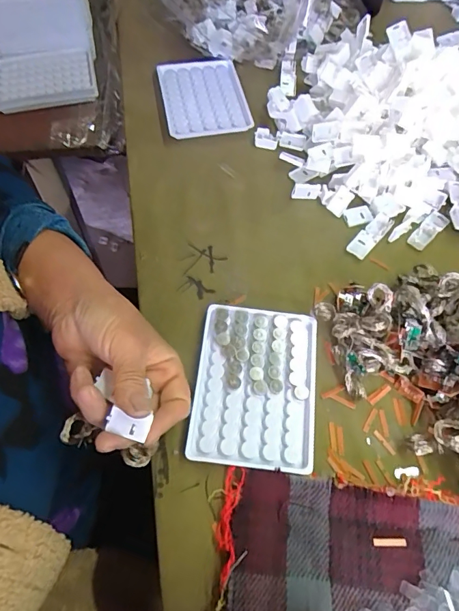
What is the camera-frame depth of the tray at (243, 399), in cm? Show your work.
Opposite edges: (250, 308), (250, 468)
Physical span across the view: about 12.9 cm
Apparent span = 468 - 308 = 160 px
Focal length: about 440 px
Depth = focal length * physical span / apparent span = 440 * 12.9 / 160 = 35.5 cm
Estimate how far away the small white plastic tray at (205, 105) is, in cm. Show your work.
Opposite edges: (163, 103), (244, 93)
Physical span across the view: about 9.7 cm
Apparent span = sqrt((244 - 163)^2 + (103 - 93)^2) = 82 px
Depth = focal length * physical span / apparent span = 440 * 9.7 / 82 = 52.0 cm
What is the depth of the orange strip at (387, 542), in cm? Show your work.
Opposite edges: (372, 543), (407, 542)
Physical span across the view: about 2.3 cm
Apparent span = sqrt((407 - 372)^2 + (543 - 542)^2) = 35 px
Depth = focal length * physical span / apparent span = 440 * 2.3 / 35 = 28.9 cm
